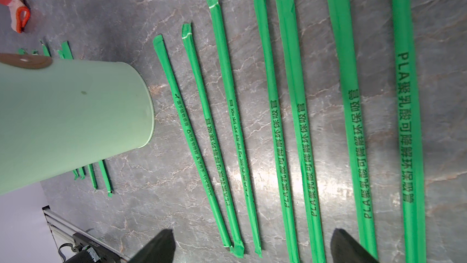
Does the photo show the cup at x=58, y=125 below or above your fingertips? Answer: Above.
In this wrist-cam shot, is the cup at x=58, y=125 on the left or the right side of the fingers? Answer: Left.
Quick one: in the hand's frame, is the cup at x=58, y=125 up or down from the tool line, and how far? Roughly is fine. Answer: Up 0.03 metres.
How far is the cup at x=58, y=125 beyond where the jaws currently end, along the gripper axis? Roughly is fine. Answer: 0.08 metres.
